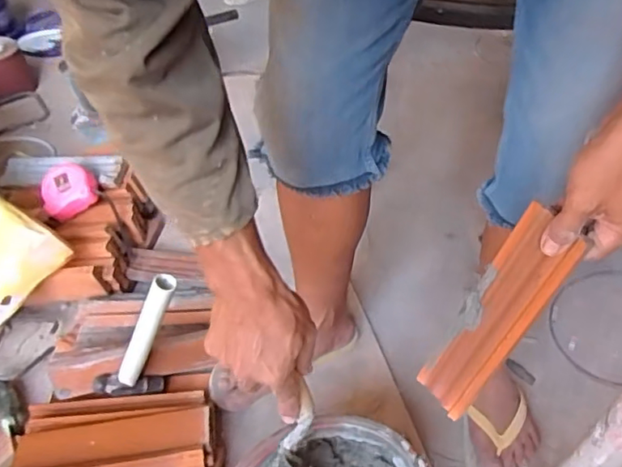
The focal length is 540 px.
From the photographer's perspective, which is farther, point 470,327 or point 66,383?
point 66,383

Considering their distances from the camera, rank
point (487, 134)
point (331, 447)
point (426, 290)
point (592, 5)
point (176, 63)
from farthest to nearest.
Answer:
point (487, 134) > point (426, 290) > point (331, 447) > point (592, 5) > point (176, 63)

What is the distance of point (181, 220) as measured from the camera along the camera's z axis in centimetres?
43.8

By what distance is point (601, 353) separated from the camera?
0.85m

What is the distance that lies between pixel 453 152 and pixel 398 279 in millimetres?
371

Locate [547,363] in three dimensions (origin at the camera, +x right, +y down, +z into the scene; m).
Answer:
(0.399, 0.220, 0.846)

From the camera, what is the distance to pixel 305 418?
54.4 cm

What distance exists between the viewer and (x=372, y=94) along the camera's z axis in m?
0.59

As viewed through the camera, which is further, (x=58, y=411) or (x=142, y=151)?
(x=58, y=411)

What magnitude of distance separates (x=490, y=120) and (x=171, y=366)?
0.96 m

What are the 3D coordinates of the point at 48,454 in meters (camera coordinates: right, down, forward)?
(-0.319, 0.281, 0.727)

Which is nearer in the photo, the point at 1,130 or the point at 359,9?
the point at 359,9

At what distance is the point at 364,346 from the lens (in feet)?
2.93

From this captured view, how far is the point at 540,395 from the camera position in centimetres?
80.7

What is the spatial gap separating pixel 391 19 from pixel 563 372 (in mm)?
621

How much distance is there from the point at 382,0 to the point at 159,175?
264mm

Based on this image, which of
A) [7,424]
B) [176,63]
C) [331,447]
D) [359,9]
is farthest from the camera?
[7,424]

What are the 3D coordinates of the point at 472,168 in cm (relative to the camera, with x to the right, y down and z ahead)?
(36.8, -14.3, 119.7)

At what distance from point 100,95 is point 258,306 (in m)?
0.19

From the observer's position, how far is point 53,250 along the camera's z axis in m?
0.91

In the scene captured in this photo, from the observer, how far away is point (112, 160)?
1.08 meters

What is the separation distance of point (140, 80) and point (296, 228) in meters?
0.37

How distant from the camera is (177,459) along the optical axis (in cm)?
69.9
